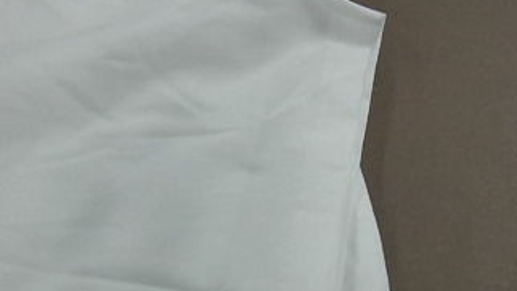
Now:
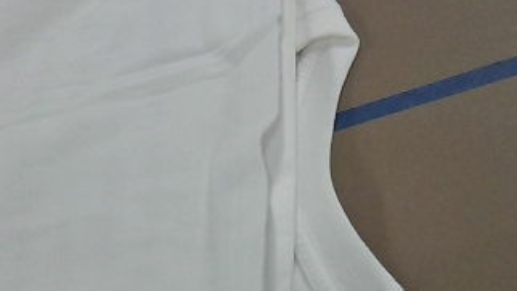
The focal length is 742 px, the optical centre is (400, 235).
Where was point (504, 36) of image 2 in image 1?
out of view
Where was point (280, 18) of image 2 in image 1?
[314, 286]
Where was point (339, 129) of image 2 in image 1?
out of view
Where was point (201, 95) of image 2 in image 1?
out of view
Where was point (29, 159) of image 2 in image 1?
out of view
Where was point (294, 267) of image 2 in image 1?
out of view
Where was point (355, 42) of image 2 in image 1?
out of view
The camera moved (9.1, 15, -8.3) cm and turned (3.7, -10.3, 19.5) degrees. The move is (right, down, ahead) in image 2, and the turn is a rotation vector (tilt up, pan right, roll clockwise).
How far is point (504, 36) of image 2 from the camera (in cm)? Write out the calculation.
Match in image 1: out of view, so can't triangulate
Depth ≈ 33.0 cm
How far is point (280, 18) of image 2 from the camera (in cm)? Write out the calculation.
Match in image 1: (314, 286)
Lens distortion: small
Corrected for the turn = (314, 286) rotated by (-3.7, 10.3, -19.5) degrees = (475, 337)
Parallax in y = 337 − 18 = 319 px
Pixels from centre = 337 − 235 = 102 px
Depth = (focal length × move down − pixels from centre × move ahead) / parallax = (742 × 15 − 102 × (-8.3)) / 319 = (11130 − (-846.6)) / 319 = 11976.6 / 319 = 37.5 cm
